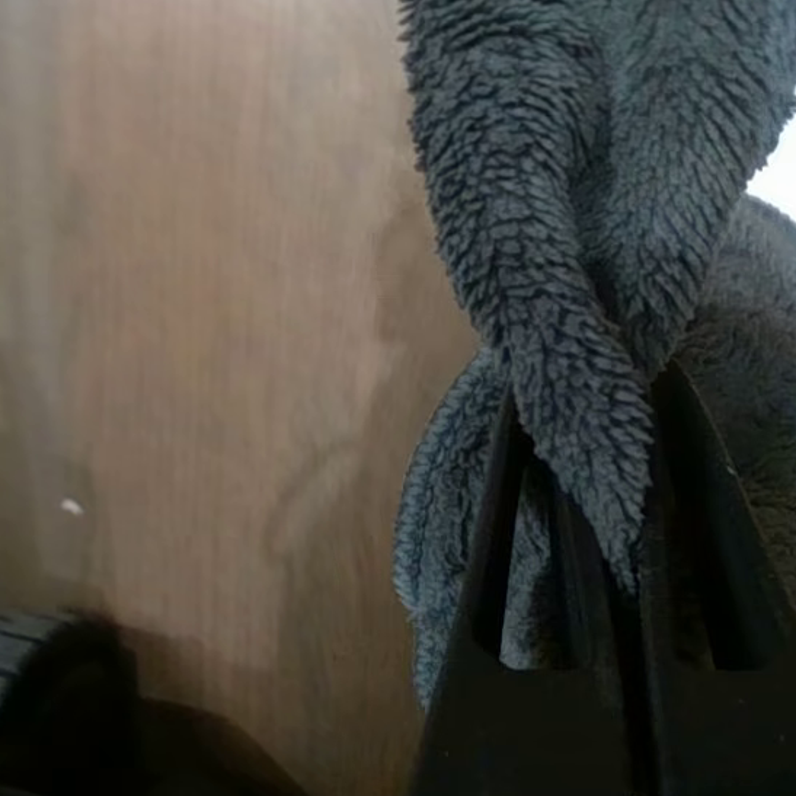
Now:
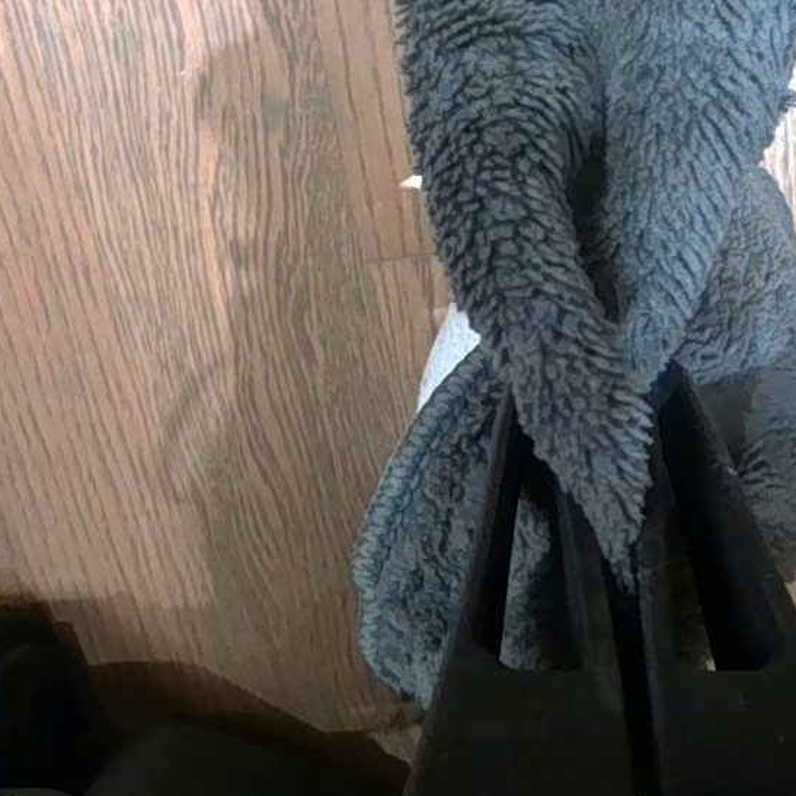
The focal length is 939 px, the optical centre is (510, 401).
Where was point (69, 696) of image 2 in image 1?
[115, 722]
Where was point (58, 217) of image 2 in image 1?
[247, 288]
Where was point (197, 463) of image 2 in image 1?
[298, 535]
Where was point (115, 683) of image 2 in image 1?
[159, 721]
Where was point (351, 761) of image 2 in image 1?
out of view
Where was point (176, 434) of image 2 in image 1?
[289, 504]
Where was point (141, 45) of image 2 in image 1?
[365, 162]
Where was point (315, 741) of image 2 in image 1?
out of view
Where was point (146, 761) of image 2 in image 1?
out of view
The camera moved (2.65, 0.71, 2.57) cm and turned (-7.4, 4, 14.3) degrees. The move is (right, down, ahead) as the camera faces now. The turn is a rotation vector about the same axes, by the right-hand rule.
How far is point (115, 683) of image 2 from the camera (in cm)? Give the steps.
Match in image 1: (159, 721)
Lens distortion: small
Without the rotation = (159, 721) rotated by (7.4, -4, -14.3) degrees = (174, 681)
Parallax in x = 174 - 115 = 59 px
Pixels from centre = 174 - 510 = -336 px
Depth = (focal length × move right - pixels from centre × move ahead) / parallax = (939 × 2.65 - (-336) × 2.57) / 59 = (2488.35 - (-863.52)) / 59 = 3351.87 / 59 = 56.8 cm
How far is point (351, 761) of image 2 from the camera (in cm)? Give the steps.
Match in image 1: out of view, so can't triangulate
Estimated depth ≈ 58.2 cm
